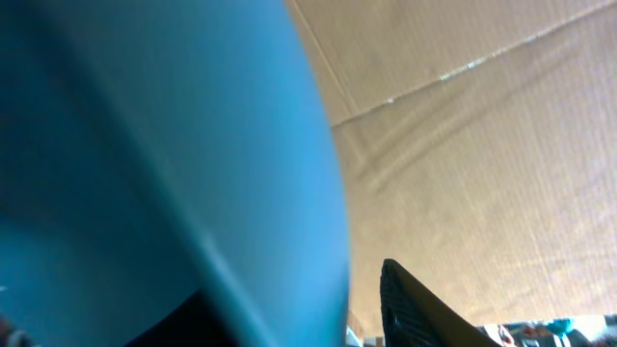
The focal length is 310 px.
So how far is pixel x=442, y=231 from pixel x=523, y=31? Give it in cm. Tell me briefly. Looks like 25.5 centimeters.
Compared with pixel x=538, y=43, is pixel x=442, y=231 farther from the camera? Yes.
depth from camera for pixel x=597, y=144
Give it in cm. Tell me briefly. Close to 32.0 centimeters.
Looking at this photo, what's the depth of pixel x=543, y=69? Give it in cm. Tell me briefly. 30.2 centimeters, roughly.
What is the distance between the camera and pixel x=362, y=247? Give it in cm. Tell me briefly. Estimated at 48.5 centimeters.
